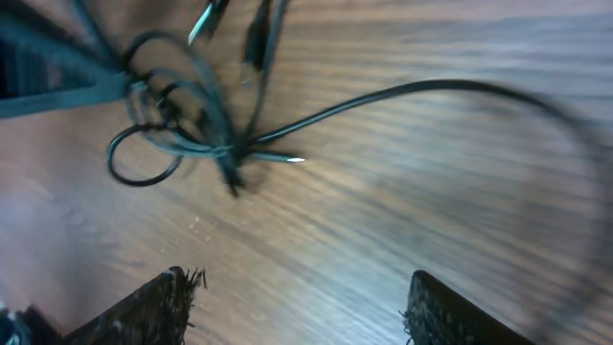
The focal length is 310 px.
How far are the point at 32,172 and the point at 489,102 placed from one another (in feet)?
1.815

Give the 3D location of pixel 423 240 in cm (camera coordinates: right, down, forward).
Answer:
(6.8, 3.9, 17.6)

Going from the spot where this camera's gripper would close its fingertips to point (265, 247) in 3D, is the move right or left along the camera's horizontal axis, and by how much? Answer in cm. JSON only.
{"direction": "left", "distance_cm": 2.9}

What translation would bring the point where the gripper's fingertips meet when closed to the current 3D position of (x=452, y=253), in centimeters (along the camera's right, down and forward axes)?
(8.2, 1.0, 7.5)

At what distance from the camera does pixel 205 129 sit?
0.832 feet

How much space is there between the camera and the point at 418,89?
0.557ft

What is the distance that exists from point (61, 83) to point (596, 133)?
27.0 cm

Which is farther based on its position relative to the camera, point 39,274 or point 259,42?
point 39,274

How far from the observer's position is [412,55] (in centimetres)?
16.9

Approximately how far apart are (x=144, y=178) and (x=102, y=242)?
0.119m

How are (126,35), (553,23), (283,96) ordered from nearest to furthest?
1. (553,23)
2. (283,96)
3. (126,35)

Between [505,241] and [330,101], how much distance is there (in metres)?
0.123

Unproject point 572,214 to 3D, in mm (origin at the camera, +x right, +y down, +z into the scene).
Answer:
(124, 20, 142)

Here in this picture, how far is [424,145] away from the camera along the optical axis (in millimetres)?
171

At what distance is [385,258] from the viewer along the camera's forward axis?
0.189 m

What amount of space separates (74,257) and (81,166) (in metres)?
0.126

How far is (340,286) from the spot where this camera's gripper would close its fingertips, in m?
0.122

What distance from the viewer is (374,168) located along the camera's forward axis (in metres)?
0.187

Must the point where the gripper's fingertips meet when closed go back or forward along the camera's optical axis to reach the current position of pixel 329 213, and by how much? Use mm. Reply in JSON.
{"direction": "forward", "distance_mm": 110}

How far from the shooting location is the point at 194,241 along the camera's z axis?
27.5 cm

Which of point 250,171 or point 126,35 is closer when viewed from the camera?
point 250,171

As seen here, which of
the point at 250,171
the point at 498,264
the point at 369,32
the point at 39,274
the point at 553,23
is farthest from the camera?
the point at 39,274

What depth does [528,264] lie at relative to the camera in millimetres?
152

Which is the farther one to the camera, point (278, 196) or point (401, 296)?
point (278, 196)

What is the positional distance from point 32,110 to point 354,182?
0.187 metres

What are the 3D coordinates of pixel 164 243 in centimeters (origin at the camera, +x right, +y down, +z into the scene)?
(-13.4, 7.0, 29.8)

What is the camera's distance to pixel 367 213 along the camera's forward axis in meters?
0.192
